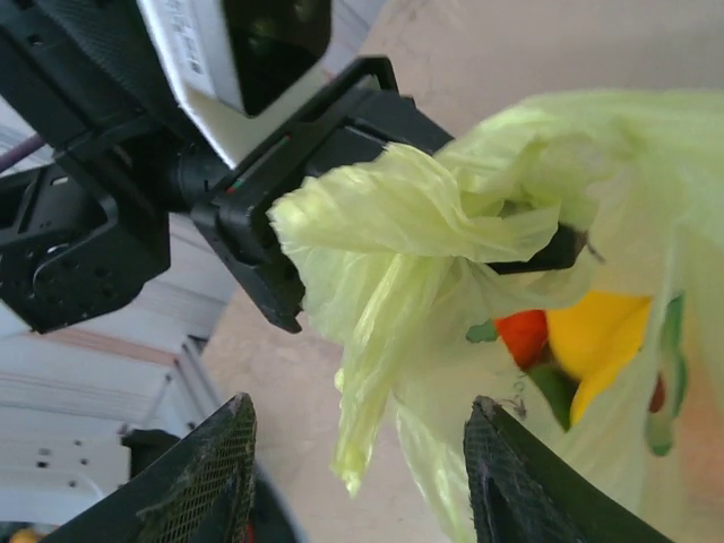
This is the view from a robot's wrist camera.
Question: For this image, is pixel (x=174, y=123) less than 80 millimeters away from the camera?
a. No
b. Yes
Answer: a

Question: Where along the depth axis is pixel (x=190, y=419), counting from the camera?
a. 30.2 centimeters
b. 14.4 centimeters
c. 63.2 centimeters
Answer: c

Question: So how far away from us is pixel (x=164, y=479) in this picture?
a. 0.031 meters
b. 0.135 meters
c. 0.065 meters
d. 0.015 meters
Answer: c

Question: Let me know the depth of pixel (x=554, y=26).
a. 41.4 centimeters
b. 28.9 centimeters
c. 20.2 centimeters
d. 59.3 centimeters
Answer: a

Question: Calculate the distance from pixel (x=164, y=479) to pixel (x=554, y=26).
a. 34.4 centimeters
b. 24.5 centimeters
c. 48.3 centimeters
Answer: c

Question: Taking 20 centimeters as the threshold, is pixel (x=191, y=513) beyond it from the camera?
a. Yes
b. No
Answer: b

